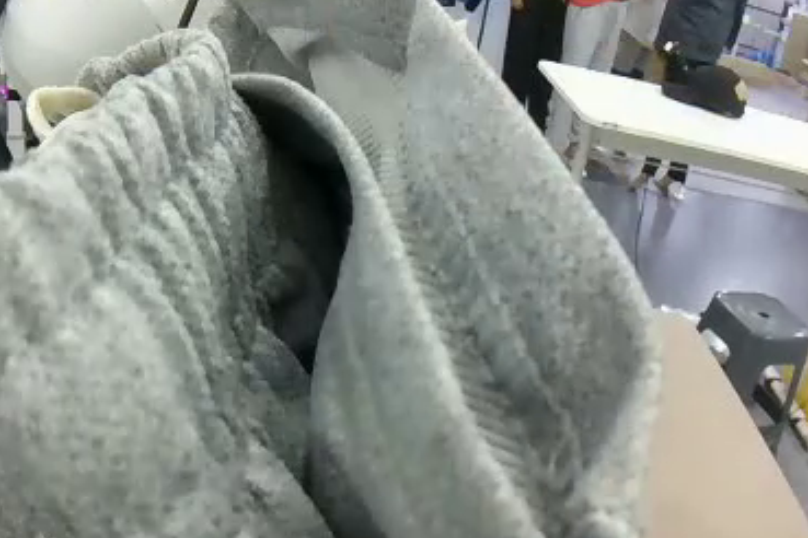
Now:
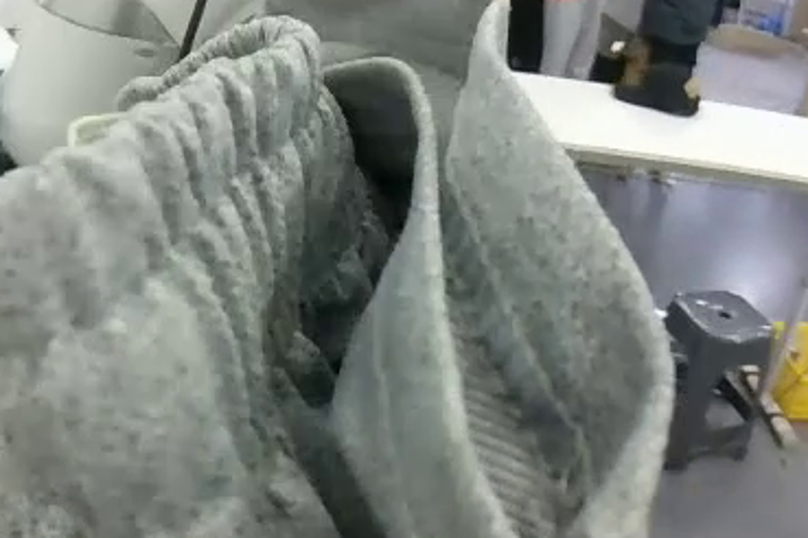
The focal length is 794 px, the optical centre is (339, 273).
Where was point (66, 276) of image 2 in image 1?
moved
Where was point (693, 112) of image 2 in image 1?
[739, 114]
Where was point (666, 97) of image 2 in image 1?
[713, 98]
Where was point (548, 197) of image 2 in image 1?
moved
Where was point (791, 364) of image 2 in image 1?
out of view
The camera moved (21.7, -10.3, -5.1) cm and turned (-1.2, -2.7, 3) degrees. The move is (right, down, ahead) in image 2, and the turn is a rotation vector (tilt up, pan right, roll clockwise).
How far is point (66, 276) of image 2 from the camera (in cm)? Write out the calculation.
In image 1: it moved, so can't triangulate
Estimated depth: about 6.9 cm
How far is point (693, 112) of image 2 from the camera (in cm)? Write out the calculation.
In image 1: (739, 114)
Lens distortion: too large to triangulate
Estimated depth: about 195.8 cm
